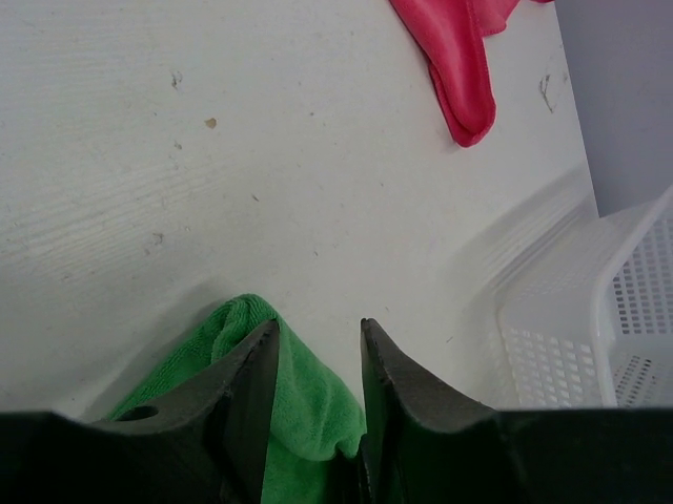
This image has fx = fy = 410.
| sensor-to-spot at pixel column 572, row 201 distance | 540 mm. |
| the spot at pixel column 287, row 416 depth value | 210 mm. |
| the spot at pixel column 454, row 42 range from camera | 343 mm. |
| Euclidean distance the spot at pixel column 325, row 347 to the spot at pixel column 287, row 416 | 65 mm. |
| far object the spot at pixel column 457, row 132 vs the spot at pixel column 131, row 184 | The spot at pixel column 457, row 132. |
